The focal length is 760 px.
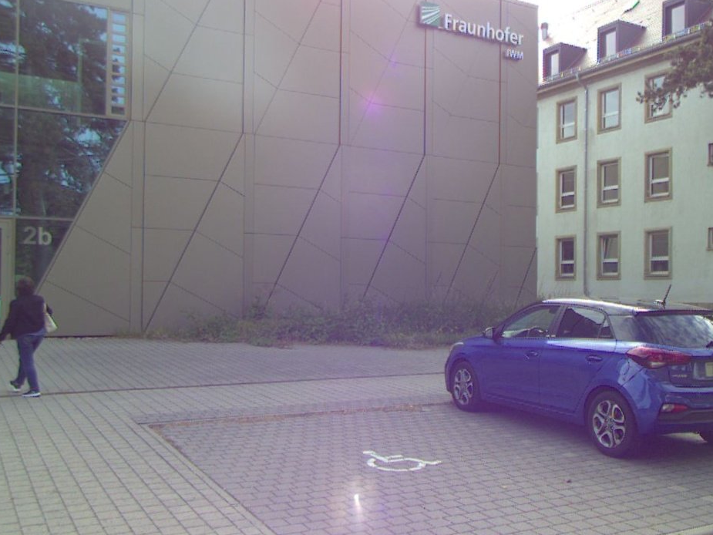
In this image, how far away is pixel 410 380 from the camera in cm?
1140

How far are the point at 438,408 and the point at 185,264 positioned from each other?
10689 millimetres

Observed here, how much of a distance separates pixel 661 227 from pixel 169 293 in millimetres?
24044

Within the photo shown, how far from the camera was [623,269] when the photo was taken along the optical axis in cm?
3560

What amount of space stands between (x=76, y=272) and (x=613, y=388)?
44.3ft

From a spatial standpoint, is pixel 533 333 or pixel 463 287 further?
pixel 463 287

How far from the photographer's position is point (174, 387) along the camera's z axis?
10229 mm

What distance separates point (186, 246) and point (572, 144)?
25.9 meters

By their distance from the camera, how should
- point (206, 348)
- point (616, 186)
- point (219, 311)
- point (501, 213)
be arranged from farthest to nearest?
1. point (616, 186)
2. point (501, 213)
3. point (219, 311)
4. point (206, 348)

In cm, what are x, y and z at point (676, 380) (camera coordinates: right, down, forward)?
(301, 102, 703)

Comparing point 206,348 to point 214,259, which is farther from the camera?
point 214,259

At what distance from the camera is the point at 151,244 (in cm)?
1823

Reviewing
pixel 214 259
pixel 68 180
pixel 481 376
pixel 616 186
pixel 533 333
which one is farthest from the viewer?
pixel 68 180

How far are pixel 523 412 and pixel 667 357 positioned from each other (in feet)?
7.93

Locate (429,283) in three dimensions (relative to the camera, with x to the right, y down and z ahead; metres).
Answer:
(2.16, 0.45, 21.99)

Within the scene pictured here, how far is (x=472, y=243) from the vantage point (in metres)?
22.7

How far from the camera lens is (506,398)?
890 centimetres

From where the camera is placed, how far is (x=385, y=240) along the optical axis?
2129cm

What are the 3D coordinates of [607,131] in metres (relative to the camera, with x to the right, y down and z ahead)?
(12.25, -6.36, 36.62)

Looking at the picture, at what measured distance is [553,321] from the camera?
8.29m

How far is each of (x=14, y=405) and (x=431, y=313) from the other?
11681 mm

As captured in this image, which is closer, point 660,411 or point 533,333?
point 660,411

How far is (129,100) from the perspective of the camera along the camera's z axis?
59.1 feet
